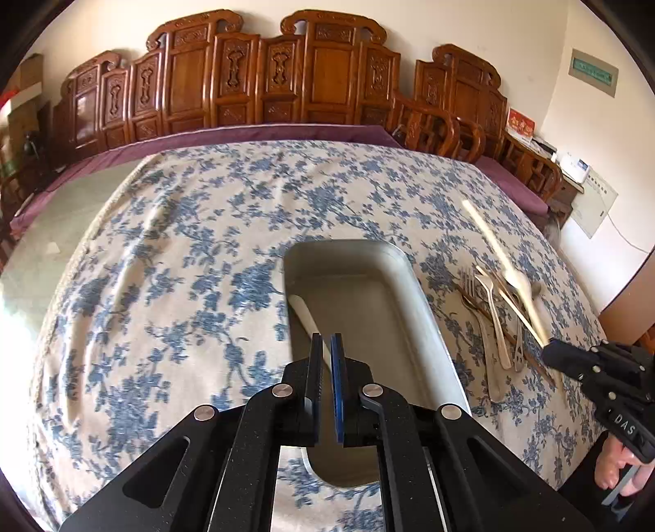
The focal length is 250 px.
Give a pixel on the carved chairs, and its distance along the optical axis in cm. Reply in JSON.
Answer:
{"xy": [287, 82], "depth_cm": 91.7}

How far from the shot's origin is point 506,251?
377 millimetres

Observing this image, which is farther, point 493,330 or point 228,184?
point 228,184

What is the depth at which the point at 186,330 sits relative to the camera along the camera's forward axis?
0.719ft

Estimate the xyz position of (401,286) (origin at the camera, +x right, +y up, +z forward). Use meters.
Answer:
(0.077, -0.008, 0.254)

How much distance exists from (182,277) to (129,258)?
100mm

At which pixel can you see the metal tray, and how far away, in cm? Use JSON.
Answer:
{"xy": [431, 325], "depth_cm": 20.0}

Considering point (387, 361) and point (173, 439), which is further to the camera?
point (387, 361)

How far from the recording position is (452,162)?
2.103ft

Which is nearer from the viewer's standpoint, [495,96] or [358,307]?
[358,307]

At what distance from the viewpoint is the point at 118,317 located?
0.210 meters

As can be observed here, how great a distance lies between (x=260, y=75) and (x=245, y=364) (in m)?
1.253

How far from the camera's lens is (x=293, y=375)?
0.299 ft

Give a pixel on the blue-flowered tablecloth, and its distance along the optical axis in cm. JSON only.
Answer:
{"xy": [184, 254], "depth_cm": 28.4}

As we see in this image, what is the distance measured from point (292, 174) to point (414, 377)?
39.2 cm

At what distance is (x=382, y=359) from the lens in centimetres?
22.6

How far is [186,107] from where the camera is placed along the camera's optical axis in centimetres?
88.1

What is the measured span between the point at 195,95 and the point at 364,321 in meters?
1.299

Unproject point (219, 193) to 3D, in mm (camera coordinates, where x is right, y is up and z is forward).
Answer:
(-180, 142, 377)

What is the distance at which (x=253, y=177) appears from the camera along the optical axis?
0.419 metres
